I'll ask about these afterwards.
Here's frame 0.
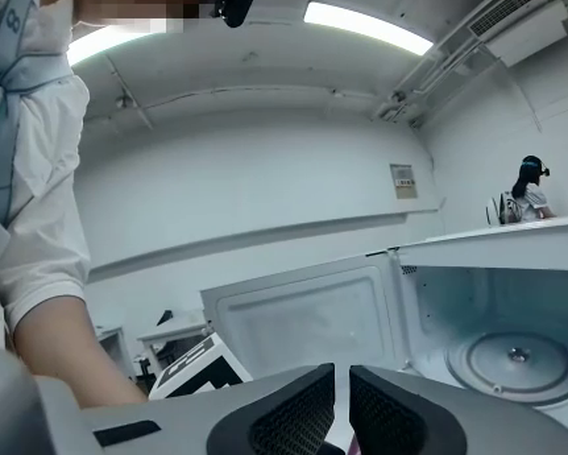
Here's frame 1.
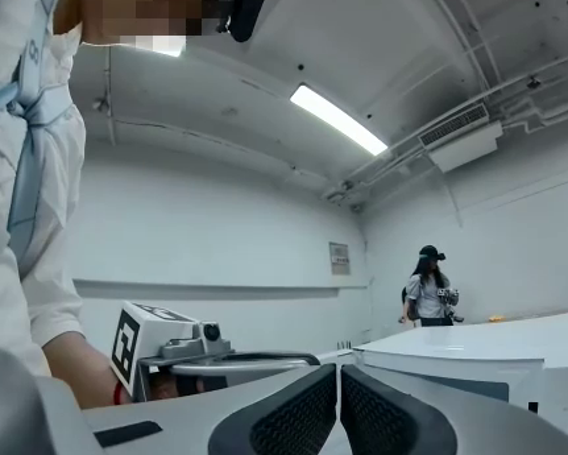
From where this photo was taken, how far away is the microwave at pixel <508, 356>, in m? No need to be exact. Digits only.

0.1

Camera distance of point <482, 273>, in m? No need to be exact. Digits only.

1.6

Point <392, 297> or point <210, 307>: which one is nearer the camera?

point <210, 307>

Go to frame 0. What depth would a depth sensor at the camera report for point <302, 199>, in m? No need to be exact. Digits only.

2.4

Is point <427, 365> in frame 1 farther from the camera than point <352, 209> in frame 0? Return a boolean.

false

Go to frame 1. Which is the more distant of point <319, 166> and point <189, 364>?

point <319, 166>

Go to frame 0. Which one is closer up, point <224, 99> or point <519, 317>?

point <519, 317>

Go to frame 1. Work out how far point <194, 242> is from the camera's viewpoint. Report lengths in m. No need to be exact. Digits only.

2.2

